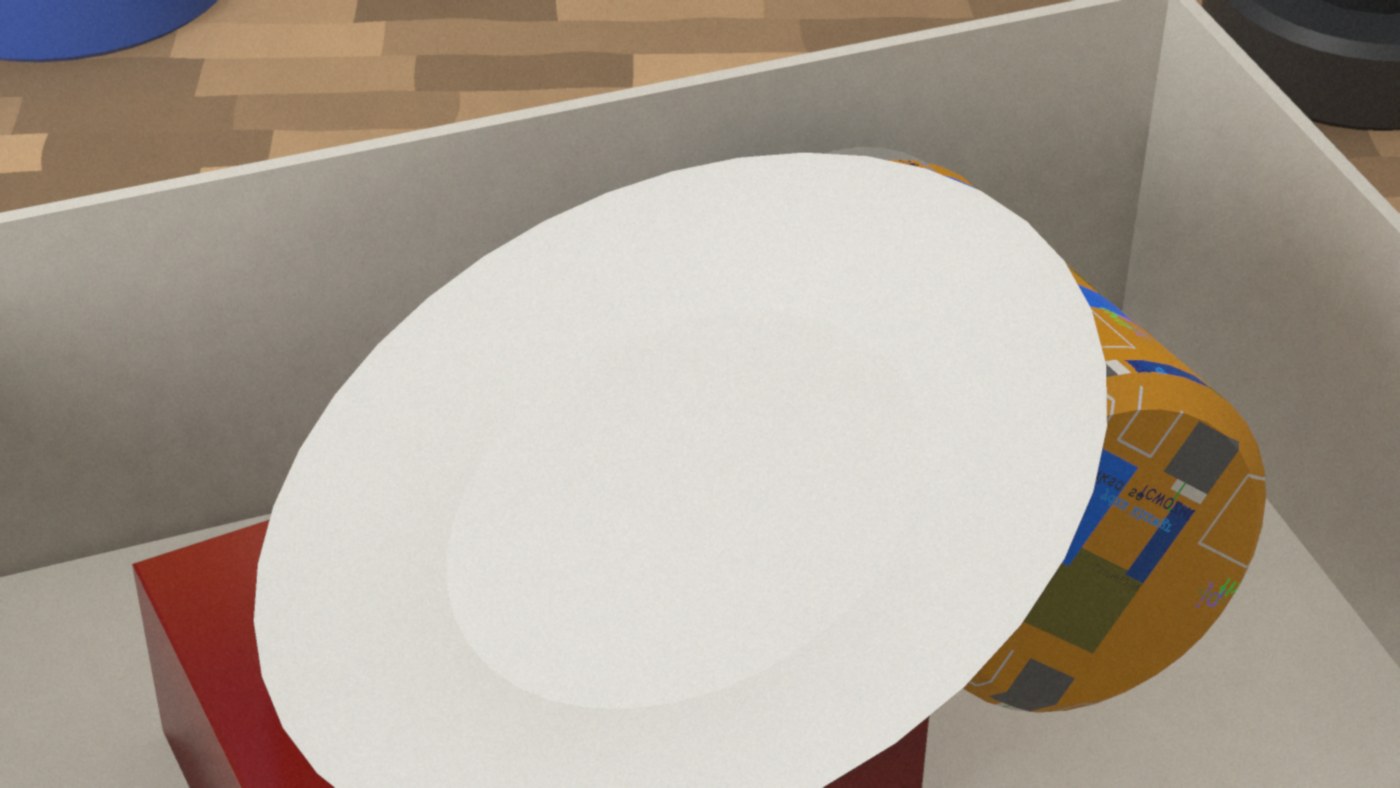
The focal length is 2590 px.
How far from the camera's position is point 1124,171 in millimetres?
768

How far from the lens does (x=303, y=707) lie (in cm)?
56.6

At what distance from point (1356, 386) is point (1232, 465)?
113mm

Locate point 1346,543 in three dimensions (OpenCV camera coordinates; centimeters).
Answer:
(17.6, 4.1, 70.5)

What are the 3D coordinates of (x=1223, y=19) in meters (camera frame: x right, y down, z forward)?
(0.182, -0.130, 0.899)

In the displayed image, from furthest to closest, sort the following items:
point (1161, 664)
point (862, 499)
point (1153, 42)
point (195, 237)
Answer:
point (1153, 42) > point (195, 237) > point (1161, 664) > point (862, 499)

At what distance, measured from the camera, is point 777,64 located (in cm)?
69.9

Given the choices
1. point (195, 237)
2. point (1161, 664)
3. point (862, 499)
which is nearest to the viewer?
point (862, 499)

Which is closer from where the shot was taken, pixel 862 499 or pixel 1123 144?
pixel 862 499

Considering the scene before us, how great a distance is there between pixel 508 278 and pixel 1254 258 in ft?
0.706

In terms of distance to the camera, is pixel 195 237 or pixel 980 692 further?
pixel 195 237

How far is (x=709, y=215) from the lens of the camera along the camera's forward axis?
24.97 inches

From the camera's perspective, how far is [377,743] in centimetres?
55.4

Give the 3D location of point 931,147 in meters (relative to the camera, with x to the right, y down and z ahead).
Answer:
(0.066, -0.070, 0.735)

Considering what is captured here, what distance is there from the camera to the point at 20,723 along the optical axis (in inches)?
26.46

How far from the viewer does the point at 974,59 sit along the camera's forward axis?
72.0 cm

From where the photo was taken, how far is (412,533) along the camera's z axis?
602 mm

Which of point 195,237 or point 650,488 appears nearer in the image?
point 650,488

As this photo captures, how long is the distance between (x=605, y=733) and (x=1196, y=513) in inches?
5.77

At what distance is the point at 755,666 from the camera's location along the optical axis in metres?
0.543

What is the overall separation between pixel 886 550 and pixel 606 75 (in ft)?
1.289

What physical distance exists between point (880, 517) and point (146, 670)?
231 millimetres

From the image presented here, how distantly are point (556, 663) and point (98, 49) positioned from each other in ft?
1.409
